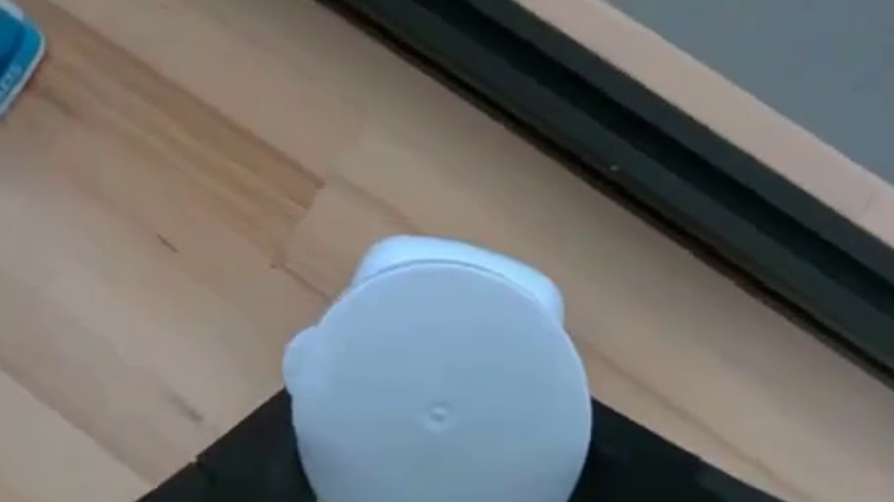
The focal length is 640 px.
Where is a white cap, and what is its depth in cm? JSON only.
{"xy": [438, 382], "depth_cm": 8.2}
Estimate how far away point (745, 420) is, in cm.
15.9
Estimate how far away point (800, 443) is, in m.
0.16
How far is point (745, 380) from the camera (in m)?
0.16
